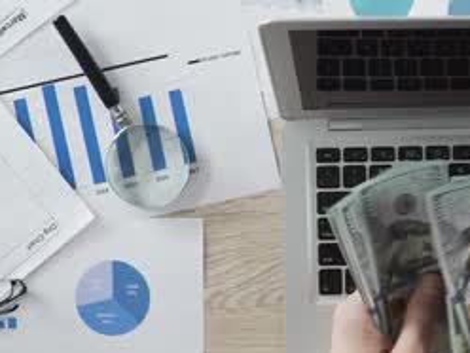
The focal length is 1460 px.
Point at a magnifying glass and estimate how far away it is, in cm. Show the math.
Position in the image: (133, 145)
Edge pixels: (59, 18), (169, 204)
Span in pixels = sqrt((169 - 59)**2 + (204 - 18)**2) = 216 px
True span ~ 16.1 cm
Distance = focal length * true span / span in pixels = 1460 * 16.1 / 216 = 108.8 cm
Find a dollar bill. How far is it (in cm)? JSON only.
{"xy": [395, 253], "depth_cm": 97.9}
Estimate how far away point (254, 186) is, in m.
1.09
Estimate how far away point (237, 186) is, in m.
1.09
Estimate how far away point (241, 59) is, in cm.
109.6
